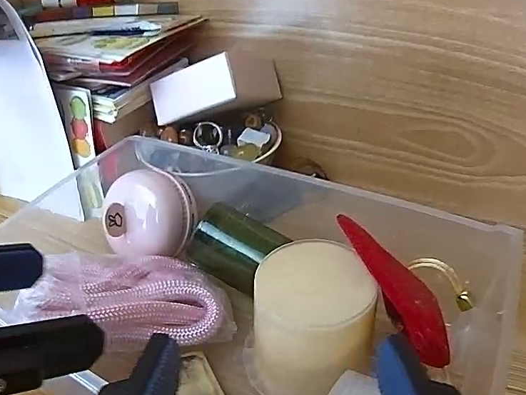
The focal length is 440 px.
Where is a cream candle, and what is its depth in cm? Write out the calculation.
Location: (316, 298)
Endpoints: (254, 327), (373, 330)
Span in pixels = √((373 − 254)² + (330 − 327)²) = 119 px
Actual span ≈ 5.1 cm
Depth = focal length × actual span ÷ span in pixels = 440 × 5.1 ÷ 119 = 18.9 cm
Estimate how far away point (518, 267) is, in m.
0.180
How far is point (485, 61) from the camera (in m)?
0.268
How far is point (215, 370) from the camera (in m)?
0.231
